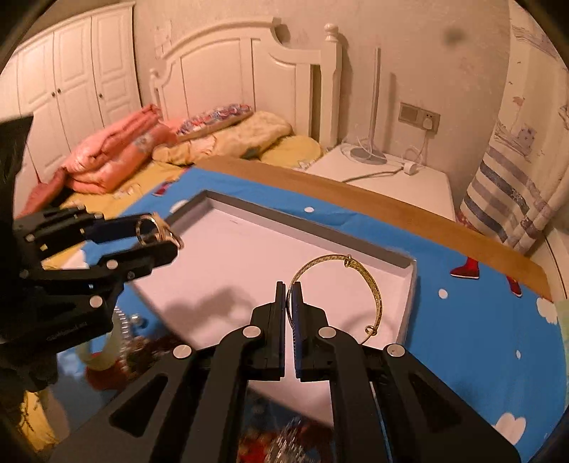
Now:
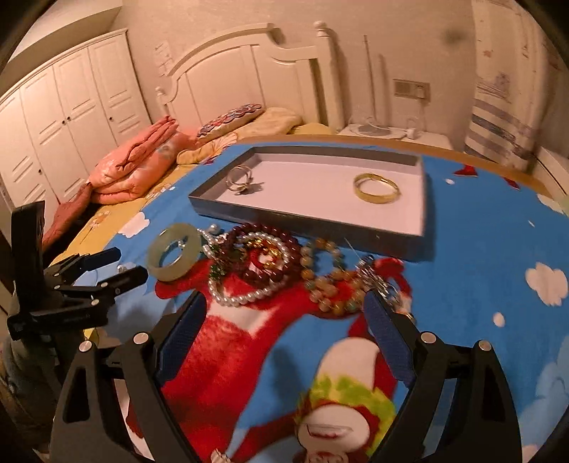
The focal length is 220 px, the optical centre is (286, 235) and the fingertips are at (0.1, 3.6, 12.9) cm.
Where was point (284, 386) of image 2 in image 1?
out of view
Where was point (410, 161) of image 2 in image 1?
[400, 261]
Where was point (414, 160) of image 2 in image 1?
[406, 263]
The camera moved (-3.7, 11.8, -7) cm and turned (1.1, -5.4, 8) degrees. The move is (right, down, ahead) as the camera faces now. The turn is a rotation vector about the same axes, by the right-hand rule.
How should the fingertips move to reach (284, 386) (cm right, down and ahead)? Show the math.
Same point in image 1: out of view, so can't triangulate
Depth: about 12.3 cm
Right of the camera: about -0.1 cm
Down from the camera: about 10.2 cm
Offset = (right, down, depth) - fingertips = (-0.1, 10.2, 12.3) - (0.1, 3.6, 12.9) = (-0.2, 6.6, -0.6) cm
Would the fingertips close on that exact spot? no
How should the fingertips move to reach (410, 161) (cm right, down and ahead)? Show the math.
Same point in image 1: (400, 261)
Lens distortion: too large to triangulate
Depth: about 26.3 cm
Right of the camera: about 17.7 cm
Down from the camera: about -10.5 cm
Offset = (right, down, depth) - fingertips = (17.7, -10.5, 26.3) - (0.1, 3.6, 12.9) = (17.6, -14.1, 13.4) cm
Would the fingertips close on that exact spot? no
